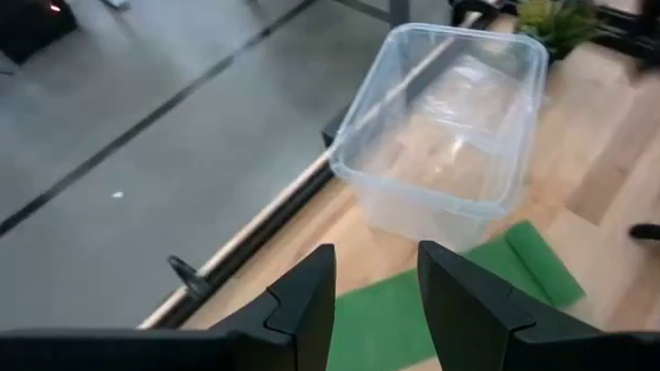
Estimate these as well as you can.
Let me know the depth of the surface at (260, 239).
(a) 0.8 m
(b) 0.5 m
(b) 0.5 m
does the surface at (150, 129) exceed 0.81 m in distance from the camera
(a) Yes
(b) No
(a) Yes
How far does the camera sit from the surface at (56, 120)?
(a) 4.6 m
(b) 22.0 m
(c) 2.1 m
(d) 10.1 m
(c) 2.1 m
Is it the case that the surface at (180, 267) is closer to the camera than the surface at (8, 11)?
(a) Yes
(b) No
(a) Yes
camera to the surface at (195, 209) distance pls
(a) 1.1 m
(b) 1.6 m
(b) 1.6 m
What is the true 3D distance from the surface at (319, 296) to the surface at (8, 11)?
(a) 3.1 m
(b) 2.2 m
(a) 3.1 m
